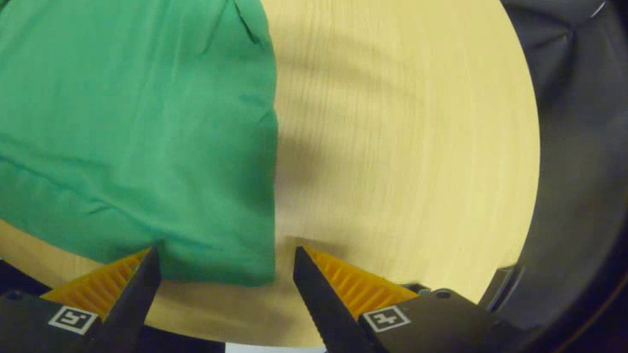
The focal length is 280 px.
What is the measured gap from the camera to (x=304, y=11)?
0.17 metres

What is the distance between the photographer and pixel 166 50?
13.8cm

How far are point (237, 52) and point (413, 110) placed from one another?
13.4 cm

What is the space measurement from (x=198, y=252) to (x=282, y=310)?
72 millimetres

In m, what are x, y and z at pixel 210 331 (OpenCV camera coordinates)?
(-0.056, 0.121, 0.147)

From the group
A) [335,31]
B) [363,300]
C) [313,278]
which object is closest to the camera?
[363,300]

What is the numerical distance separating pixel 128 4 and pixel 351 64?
0.18 m

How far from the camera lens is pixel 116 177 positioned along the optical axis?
0.13 meters

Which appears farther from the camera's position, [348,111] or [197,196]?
[348,111]

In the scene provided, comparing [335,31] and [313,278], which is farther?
[335,31]

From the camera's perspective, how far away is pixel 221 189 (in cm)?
14.6

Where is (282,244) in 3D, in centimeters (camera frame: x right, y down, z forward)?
(-1.6, 4.6, 16.0)

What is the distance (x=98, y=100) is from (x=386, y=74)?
202mm

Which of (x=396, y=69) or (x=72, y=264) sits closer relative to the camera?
(x=72, y=264)

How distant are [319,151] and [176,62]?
111 millimetres

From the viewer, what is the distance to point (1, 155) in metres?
0.09

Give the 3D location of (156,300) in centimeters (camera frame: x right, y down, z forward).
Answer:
(-9.0, 9.6, 13.8)

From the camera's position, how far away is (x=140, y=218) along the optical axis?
129mm

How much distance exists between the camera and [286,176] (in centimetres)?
16.1

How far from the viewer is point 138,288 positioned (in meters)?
0.09

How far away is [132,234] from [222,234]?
5.4cm

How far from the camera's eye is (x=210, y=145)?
5.69 inches

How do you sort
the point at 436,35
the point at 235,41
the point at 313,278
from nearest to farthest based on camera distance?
the point at 313,278 < the point at 235,41 < the point at 436,35
